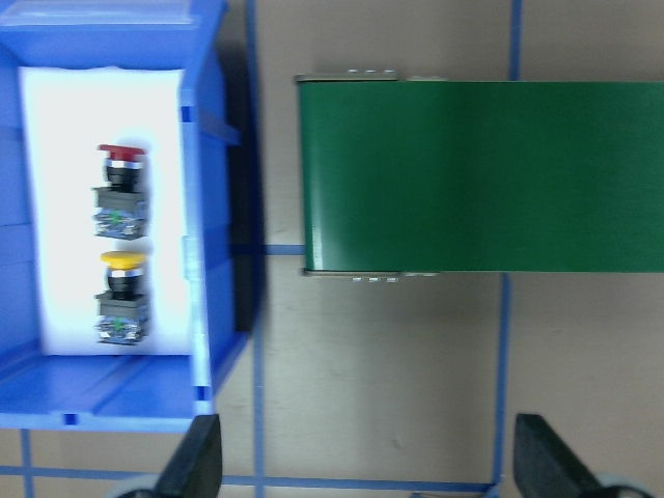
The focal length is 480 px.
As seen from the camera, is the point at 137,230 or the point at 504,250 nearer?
the point at 504,250

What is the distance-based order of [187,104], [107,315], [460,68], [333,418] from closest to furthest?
[187,104]
[107,315]
[460,68]
[333,418]

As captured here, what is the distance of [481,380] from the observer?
18.68 inches

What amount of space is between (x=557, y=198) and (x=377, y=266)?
0.15 m

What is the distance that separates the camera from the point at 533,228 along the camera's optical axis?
0.39 metres

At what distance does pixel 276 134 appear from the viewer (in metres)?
0.45

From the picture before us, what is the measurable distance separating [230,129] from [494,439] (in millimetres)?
390

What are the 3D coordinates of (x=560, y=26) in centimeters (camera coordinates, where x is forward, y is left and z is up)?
(43.3, -20.4, 20.3)

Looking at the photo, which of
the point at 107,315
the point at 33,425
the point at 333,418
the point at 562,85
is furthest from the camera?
the point at 333,418

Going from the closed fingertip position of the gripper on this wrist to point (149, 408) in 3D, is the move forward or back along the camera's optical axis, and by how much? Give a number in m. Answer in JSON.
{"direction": "forward", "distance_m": 0.192}

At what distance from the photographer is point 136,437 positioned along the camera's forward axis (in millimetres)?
487

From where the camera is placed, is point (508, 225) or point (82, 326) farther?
point (82, 326)

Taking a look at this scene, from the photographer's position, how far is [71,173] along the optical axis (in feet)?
1.40

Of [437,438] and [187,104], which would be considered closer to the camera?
[187,104]

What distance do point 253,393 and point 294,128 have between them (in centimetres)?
26.2

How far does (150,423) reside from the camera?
0.34m

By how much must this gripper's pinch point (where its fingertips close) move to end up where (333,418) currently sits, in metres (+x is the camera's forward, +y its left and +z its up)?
(0.321, 0.014, -0.110)

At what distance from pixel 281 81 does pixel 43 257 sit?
0.887 ft

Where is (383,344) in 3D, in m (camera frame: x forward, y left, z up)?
(0.472, -0.048, -0.092)

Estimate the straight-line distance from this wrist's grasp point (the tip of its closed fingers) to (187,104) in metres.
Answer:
0.24

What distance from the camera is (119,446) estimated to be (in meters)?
0.49

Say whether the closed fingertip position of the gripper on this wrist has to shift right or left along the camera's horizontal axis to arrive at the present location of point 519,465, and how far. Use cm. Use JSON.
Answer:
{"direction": "right", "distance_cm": 4.2}

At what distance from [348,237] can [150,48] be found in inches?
8.90

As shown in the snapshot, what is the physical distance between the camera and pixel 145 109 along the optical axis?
1.376 ft

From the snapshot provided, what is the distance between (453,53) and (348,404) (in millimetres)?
348

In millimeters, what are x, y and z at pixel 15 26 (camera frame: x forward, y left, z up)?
(378, 253, 178)

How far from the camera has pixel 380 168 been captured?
0.38 metres
